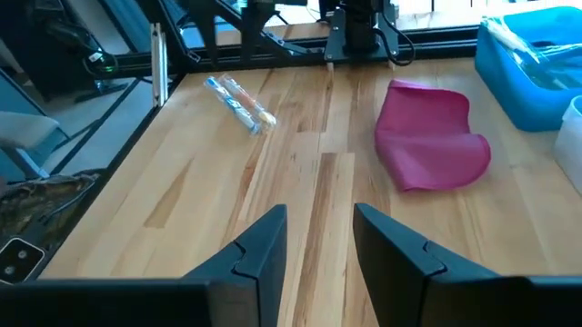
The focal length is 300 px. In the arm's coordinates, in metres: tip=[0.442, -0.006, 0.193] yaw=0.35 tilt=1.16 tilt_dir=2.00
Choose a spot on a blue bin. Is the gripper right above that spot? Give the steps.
Blue bin: at (534, 104)
Where the gripper would land: below the picture
Gap right in the picture ≈ 0.238 m
Gap up in the picture ≈ 0.222 m
Picture right, in the arm's axes = (cos(yaw), sin(yaw)) = (cos(0.35), sin(0.35)) = (0.939, 0.343)
Picture up, in the arm's axes = (-sin(yaw), cos(yaw)) = (-0.343, 0.939)
Move = gap right · picture right + gap up · picture up = 0.238 · (0.939, 0.343) + 0.222 · (-0.343, 0.939) = (0.147, 0.290) m
Goal = tip + move = (0.442, -0.006) + (0.147, 0.290) = (0.589, 0.284) m
Length of the move = √(0.147² + 0.290²) = 0.325 m
Lined up (within 0.02 m)? 0.325 ≥ 0.02, so no
